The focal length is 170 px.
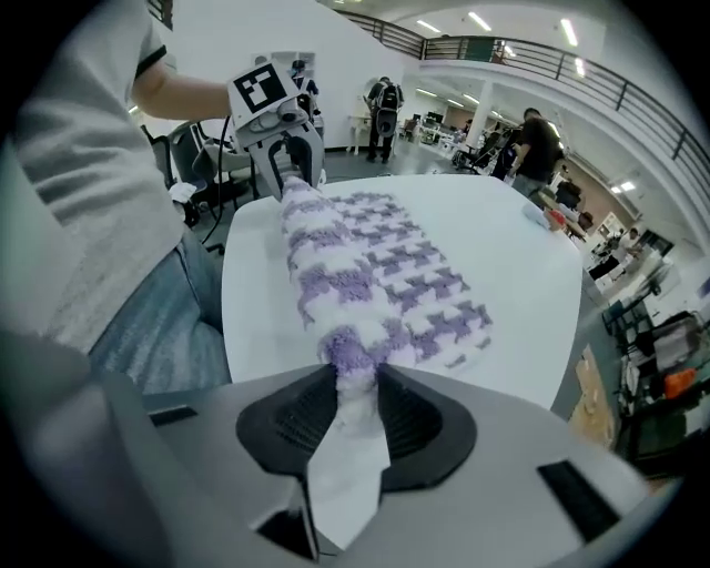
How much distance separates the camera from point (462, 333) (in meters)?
0.175

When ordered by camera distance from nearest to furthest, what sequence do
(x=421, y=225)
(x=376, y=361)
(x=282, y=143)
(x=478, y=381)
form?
(x=376, y=361), (x=478, y=381), (x=282, y=143), (x=421, y=225)

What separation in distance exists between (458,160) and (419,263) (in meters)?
4.825

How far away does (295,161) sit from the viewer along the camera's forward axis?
0.240 m

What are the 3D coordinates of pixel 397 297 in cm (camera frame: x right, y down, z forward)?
(4.8, 1.9, 19.5)

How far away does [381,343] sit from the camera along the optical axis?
11.1 centimetres

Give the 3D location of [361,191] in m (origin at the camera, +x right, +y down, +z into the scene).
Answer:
(0.008, -0.199, 0.343)

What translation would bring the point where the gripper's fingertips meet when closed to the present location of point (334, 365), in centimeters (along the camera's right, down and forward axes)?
(-0.8, 0.1, -0.6)

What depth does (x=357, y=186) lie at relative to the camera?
355mm

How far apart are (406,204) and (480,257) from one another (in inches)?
7.09

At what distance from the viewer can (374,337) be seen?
11.2cm

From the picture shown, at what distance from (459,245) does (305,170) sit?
0.946 feet

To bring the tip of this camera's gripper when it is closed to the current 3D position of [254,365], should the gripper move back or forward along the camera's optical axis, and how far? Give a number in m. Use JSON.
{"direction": "forward", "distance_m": 0.037}

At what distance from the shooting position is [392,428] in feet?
0.261

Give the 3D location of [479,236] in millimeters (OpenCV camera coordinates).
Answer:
(250, -91, 292)

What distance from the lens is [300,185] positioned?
0.207m

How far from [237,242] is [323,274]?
21.3cm

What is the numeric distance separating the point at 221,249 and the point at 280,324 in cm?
182.5

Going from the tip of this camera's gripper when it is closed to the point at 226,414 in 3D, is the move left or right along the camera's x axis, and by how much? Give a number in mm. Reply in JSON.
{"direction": "left", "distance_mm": 39}

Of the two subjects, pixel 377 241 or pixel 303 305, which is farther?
pixel 377 241

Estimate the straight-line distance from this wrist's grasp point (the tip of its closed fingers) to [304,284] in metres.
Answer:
0.064

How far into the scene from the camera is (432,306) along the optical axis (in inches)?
7.56

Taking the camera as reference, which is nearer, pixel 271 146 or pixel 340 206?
pixel 271 146

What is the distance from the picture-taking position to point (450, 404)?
0.052 meters

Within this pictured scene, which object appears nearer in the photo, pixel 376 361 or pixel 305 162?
pixel 376 361

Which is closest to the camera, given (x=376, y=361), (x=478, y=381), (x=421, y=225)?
(x=376, y=361)

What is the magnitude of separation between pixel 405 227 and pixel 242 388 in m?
0.291
